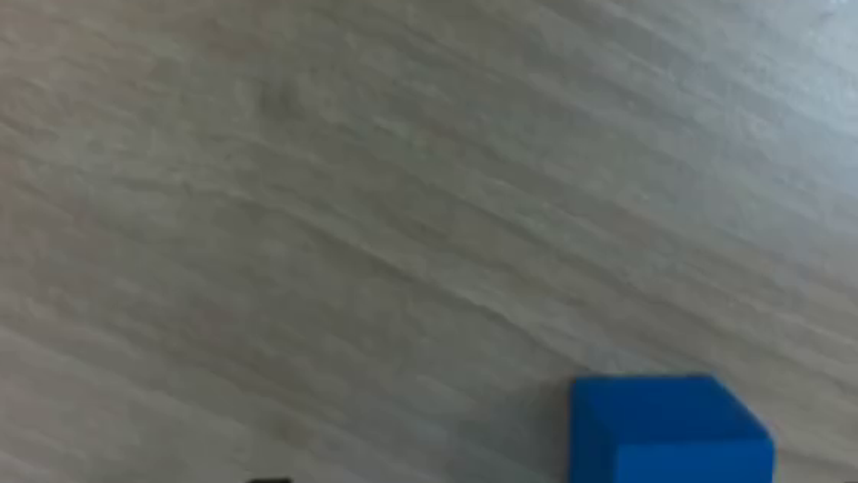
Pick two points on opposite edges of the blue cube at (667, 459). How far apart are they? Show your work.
Real span ~ 3.4 cm
Opposite edges: (570, 459), (774, 459)
Span in the image = 774 - 570 = 204 px
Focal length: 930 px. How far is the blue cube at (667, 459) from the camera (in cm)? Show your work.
Distance = focal length * real span / span in the image = 930 * 3.4 / 204 = 15.5 cm
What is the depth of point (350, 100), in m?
0.157
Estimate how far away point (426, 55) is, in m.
0.156
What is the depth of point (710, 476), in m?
0.144
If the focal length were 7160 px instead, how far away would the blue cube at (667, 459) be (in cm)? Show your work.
Distance = focal length * real span / span in the image = 7160 * 3.4 / 204 = 119.3 cm
